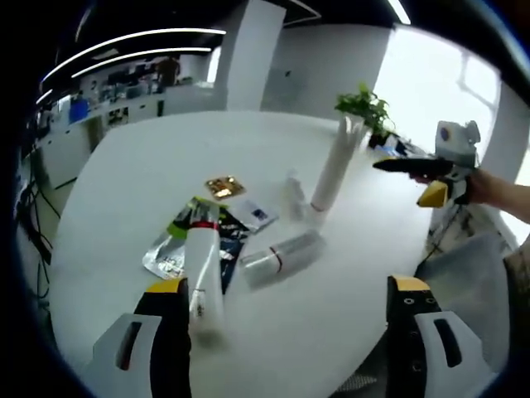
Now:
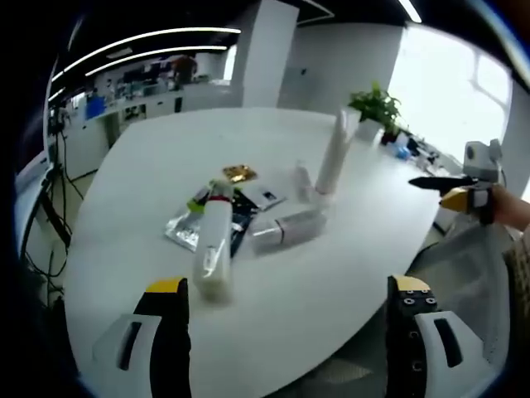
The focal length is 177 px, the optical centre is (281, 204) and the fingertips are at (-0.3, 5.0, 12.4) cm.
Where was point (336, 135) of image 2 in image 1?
[339, 144]
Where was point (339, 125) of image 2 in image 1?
[343, 134]
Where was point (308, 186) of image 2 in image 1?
[302, 201]
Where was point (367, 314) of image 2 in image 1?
[372, 341]
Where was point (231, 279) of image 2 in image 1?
[225, 319]
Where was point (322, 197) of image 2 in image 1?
[318, 214]
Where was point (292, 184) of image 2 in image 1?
[284, 199]
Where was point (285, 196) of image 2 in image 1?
[277, 214]
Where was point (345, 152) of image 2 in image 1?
[347, 162]
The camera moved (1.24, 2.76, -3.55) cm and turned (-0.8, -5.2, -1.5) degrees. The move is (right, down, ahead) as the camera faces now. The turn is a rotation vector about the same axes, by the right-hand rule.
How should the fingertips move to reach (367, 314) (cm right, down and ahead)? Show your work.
Match in image 1: (372, 341)
Lens distortion: too large to triangulate
Depth ≈ 17.6 cm
Right of the camera ≈ 11.1 cm
Down from the camera ≈ 14.3 cm
From the fingertips = (right, down, depth) - fingertips = (11.1, 14.3, 17.6) - (-0.3, 5.0, 12.4) = (11.4, 9.3, 5.2) cm
If I closed now, would that point be between the fingertips? no
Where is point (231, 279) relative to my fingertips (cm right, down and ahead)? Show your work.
Match in image 1: (225, 319)
Lens distortion: too large to triangulate
Depth ≈ 19.4 cm
Right of the camera ≈ -6.1 cm
Down from the camera ≈ 9.0 cm
From the fingertips = (right, down, depth) - fingertips = (-6.1, 9.0, 19.4) - (-0.3, 5.0, 12.4) = (-5.8, 4.0, 7.0) cm
If I closed now, would that point be between the fingertips? no
